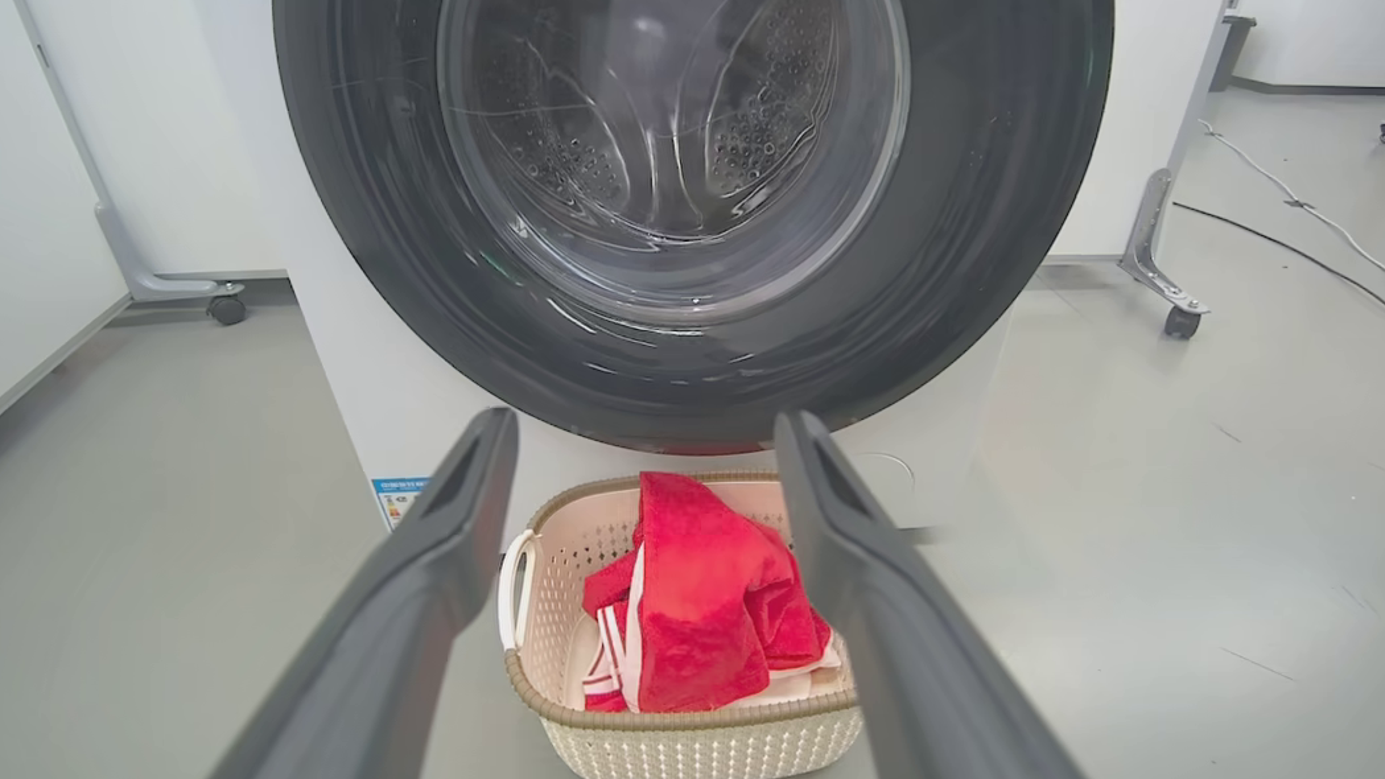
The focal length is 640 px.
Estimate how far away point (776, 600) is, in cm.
50.3
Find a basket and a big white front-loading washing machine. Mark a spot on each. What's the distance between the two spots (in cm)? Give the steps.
Basket: pixel (738, 745), depth ~ 42.2 cm
Big white front-loading washing machine: pixel (667, 104), depth ~ 46.3 cm
Gap across the image ~ 44.3 cm
Depth gap = 46.3 - 42.2 = 4.1 cm
Total distance = sqrt(gap across the image**2 + depth gap**2) = sqrt(44.3**2 + 4.1**2) = 44.5 cm
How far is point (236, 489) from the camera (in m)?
0.78
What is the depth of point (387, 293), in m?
0.47
